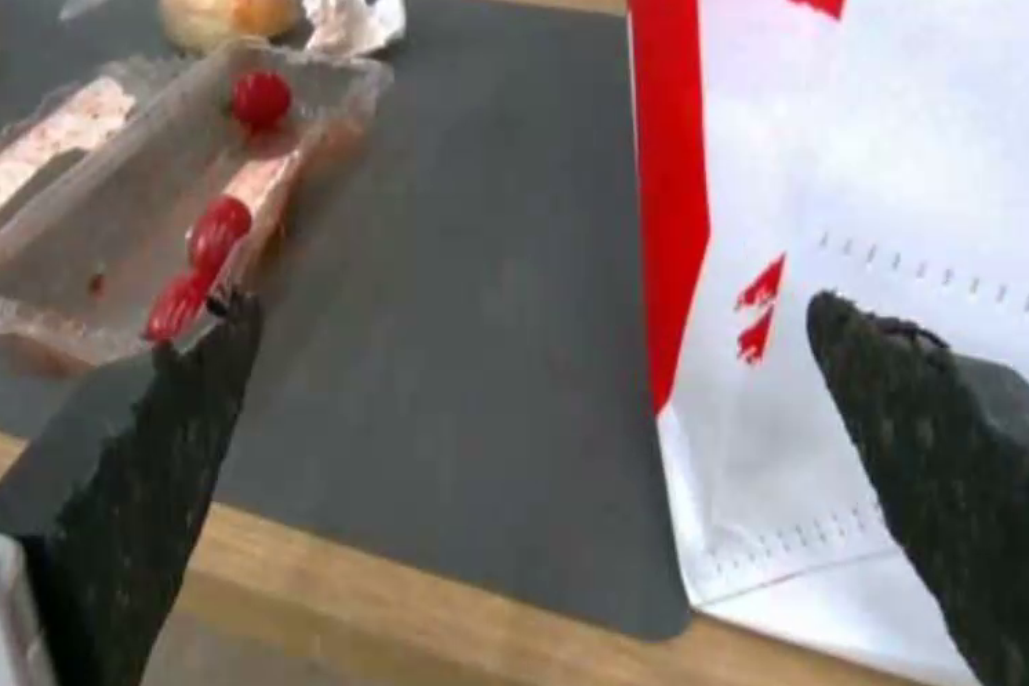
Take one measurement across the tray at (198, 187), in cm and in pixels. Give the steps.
Real size ≈ 20.1 cm
Edges: (22, 337), (348, 60)
Apparent size = √((348 − 22)² + (337 − 60)²) = 428 px
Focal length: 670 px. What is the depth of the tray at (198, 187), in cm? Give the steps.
Distance = focal length × real size ÷ apparent size = 670 × 20.1 ÷ 428 = 31.5 cm
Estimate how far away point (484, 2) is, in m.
0.525
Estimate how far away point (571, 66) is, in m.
0.453
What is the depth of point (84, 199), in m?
0.294
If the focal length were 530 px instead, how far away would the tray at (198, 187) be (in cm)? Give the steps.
Distance = focal length × real size ÷ apparent size = 530 × 20.1 ÷ 428 = 24.9 cm
